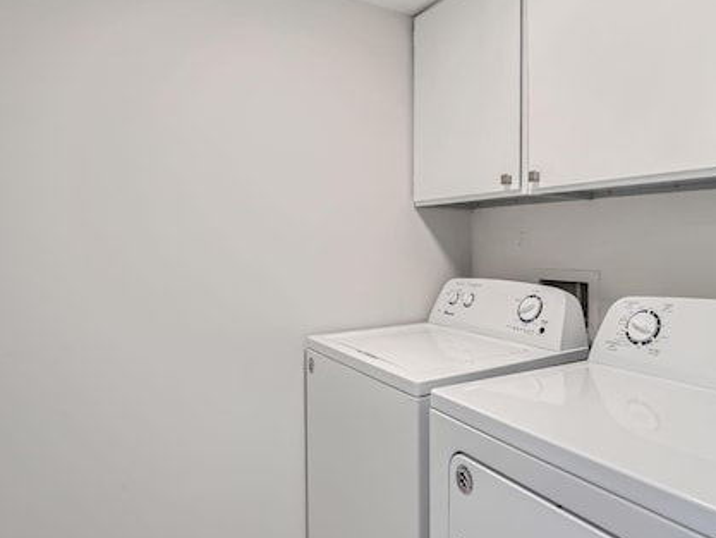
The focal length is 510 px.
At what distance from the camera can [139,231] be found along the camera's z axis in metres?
1.59

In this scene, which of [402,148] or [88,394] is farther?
[402,148]

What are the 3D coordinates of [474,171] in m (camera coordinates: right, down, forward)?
(0.39, -0.33, 1.63)

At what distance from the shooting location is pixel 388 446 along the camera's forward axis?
1.29 metres

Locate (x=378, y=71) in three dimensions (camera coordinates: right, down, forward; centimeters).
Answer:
(9, -77, 192)

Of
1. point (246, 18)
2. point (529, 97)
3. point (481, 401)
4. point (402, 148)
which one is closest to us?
point (481, 401)

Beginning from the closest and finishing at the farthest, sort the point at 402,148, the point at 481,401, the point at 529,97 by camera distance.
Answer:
the point at 481,401, the point at 529,97, the point at 402,148

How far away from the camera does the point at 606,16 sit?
3.83 feet

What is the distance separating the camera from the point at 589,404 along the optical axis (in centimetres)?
98

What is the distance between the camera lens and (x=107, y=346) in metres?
1.58

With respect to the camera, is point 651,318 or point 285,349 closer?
point 651,318

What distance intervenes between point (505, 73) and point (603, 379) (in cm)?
94

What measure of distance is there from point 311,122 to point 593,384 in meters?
1.25

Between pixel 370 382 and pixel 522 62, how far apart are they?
1.02 meters

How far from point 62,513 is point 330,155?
1.31 metres

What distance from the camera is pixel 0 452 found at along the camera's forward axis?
1482 millimetres

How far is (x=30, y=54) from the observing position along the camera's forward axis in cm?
144

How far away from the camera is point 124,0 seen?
1528mm

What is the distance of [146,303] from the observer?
63.5 inches

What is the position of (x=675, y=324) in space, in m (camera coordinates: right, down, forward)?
(0.75, 0.13, 1.12)

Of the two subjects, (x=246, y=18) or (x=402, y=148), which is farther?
(x=402, y=148)

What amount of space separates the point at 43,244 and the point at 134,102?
0.47 m

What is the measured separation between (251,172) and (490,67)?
33.6 inches
